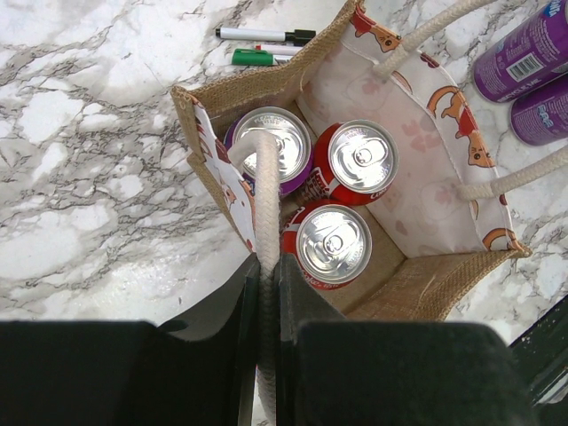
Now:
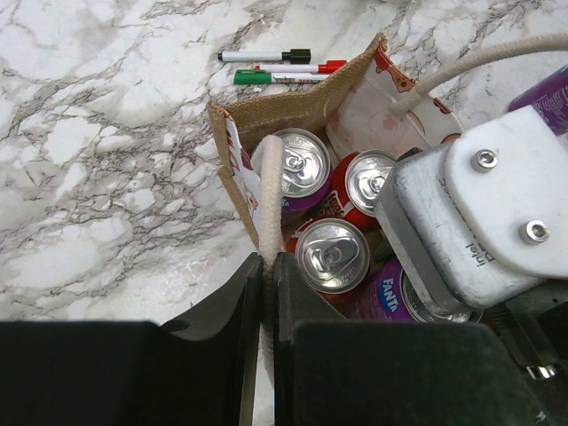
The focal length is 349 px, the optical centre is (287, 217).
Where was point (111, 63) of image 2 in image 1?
[96, 31]
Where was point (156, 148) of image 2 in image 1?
[145, 131]
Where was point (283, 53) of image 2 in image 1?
[286, 34]
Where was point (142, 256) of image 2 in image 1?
[128, 247]
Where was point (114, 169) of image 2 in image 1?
[98, 152]
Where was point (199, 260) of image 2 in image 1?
[189, 254]
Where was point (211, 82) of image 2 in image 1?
[207, 61]
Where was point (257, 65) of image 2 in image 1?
[258, 44]
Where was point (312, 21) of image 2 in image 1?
[319, 0]
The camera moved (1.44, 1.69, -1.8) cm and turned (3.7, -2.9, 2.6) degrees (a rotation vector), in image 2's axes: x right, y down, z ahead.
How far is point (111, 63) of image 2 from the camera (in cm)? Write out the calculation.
Same point in image 1: (96, 31)
Lens distortion: small
With the camera's turn undone = (96, 31) rotated by (-3.7, 2.9, -2.6) degrees = (116, 71)
Parallax in y = 71 − 63 = 8 px, too small to triangulate
Depth ≈ 37.1 cm
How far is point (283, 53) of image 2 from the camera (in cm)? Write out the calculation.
Same point in image 1: (286, 34)
Lens distortion: small
With the camera's turn undone = (286, 34) rotated by (-3.7, 2.9, -2.6) degrees = (296, 62)
Parallax in x = 296 − 283 = 13 px
Pixels from centre = 296 − 287 = 9 px
Depth = (focal length × move right − pixels from centre × move ahead) ÷ parallax = (349 × 1.44 − 9 × (-1.8)) ÷ 13 = (502.56 − (-16.2)) ÷ 13 = 518.76 ÷ 13 = 39.9 cm
